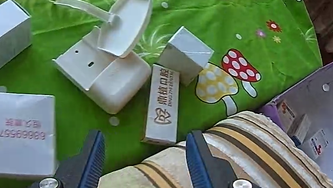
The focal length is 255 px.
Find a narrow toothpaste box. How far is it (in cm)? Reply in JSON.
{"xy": [163, 104], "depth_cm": 24.2}
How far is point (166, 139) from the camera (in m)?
0.225
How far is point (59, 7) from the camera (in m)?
0.287
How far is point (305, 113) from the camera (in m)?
0.467
